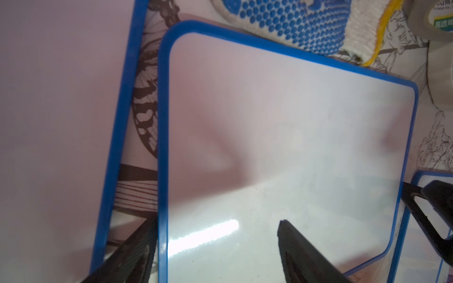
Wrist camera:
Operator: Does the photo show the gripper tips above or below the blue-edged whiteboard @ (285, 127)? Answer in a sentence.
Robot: In the photo, the gripper tips are below the blue-edged whiteboard @ (285, 127).
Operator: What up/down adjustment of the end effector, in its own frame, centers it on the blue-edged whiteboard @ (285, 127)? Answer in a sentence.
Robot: The gripper's vertical error to the blue-edged whiteboard @ (285, 127), expressed in its own frame, is 41 millimetres up.
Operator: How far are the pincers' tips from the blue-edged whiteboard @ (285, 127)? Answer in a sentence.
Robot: The straight-line distance between the gripper tips and the blue-edged whiteboard @ (285, 127) is 80 millimetres.
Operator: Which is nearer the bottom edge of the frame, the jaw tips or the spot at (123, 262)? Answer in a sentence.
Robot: The spot at (123, 262) is nearer the bottom of the frame than the jaw tips.
